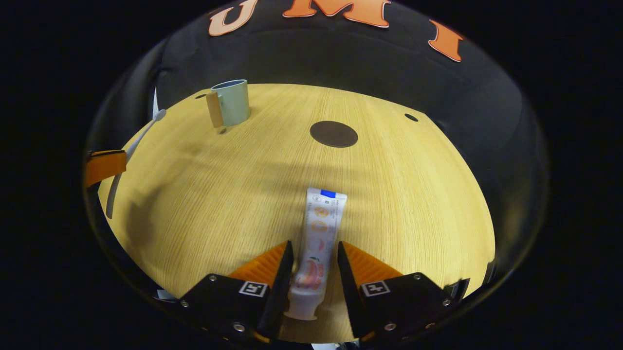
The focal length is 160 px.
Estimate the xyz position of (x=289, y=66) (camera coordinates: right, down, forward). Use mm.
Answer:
(-89, -483, 428)

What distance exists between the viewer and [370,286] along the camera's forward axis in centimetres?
6.1

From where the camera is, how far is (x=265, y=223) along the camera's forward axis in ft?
0.488

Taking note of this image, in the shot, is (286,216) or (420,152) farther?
(420,152)

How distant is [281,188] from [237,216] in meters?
0.063

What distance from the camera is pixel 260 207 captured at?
0.161 m

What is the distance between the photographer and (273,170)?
0.647 ft

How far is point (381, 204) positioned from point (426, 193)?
9.4 cm

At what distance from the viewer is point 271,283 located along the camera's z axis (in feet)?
0.239

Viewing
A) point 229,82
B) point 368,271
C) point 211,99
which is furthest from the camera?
point 229,82

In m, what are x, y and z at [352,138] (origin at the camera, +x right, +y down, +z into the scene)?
(0.071, -0.085, 0.263)

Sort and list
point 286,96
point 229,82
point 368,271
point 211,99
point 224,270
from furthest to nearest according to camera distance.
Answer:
1. point 286,96
2. point 229,82
3. point 211,99
4. point 224,270
5. point 368,271

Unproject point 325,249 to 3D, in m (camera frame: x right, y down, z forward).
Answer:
(0.011, 0.072, 0.130)

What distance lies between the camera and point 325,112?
0.330m

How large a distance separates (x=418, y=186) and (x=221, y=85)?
0.414 meters

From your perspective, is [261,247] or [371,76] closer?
[261,247]

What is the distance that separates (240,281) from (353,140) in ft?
0.877

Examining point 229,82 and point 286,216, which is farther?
point 229,82

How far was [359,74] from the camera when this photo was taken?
0.411 metres

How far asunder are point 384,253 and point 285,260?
10.4cm

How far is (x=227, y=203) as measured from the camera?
15.8cm

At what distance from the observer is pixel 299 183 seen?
0.614ft

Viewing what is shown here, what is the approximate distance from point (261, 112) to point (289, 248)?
12.57 inches
